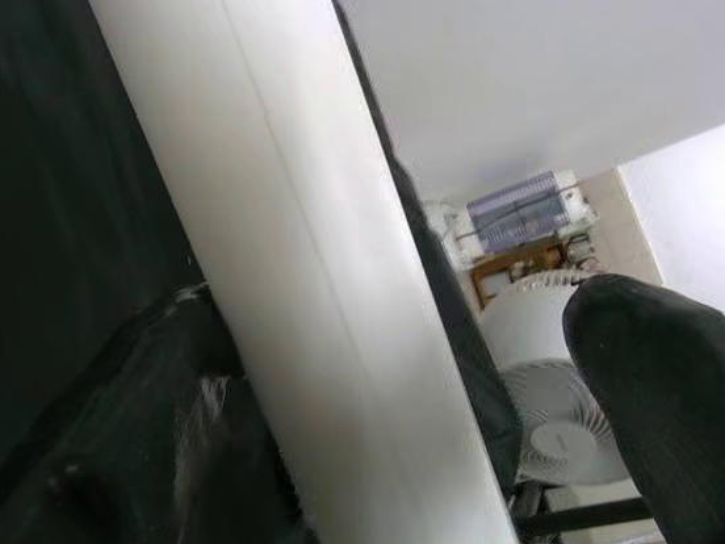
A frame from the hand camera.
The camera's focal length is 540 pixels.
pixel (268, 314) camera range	7 cm.
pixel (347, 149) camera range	7 cm.
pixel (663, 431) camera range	7 cm.
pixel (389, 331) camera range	7 cm.
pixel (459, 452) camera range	8 cm.
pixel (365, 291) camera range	7 cm.
